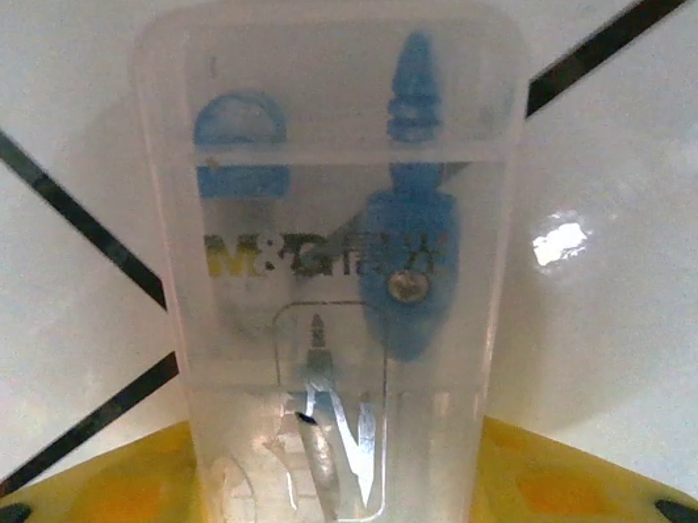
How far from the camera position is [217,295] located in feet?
0.22

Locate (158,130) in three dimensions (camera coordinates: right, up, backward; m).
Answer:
(-0.023, 0.016, -0.060)

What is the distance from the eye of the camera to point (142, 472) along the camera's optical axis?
0.234ft

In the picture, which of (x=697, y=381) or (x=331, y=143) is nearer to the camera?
(x=331, y=143)

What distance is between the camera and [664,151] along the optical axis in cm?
7.2

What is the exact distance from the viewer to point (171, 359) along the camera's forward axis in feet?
0.29

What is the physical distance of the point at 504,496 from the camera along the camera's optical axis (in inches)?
2.67

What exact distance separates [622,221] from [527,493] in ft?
0.13

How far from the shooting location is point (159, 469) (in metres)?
0.07

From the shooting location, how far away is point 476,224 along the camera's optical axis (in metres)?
0.06

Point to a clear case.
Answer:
(330, 267)

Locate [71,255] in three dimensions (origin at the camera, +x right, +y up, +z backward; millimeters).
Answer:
(-43, 1, -78)

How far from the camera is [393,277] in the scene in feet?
0.22

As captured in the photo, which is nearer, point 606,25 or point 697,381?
point 606,25

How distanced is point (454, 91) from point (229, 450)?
0.06m

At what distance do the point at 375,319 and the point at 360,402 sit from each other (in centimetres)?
1.3

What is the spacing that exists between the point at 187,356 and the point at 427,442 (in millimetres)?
36

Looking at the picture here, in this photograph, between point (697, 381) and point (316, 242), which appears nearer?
point (316, 242)
